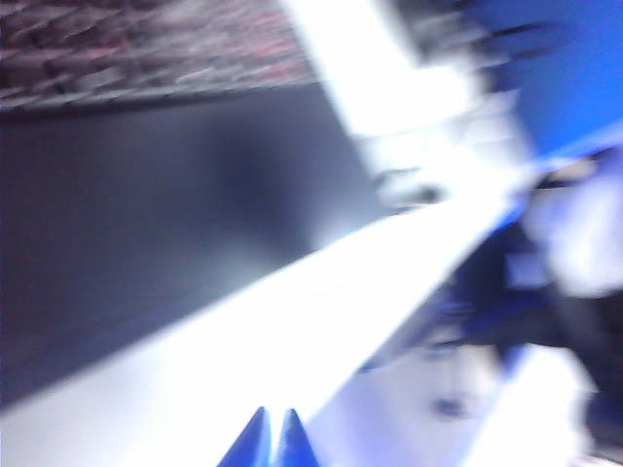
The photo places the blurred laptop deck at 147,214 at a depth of 16.8 centimetres.
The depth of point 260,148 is 21.6 centimetres.
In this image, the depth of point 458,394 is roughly 128.5 centimetres.
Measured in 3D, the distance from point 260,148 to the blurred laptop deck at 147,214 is 6.9 centimetres.
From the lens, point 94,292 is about 14.8 centimetres away.
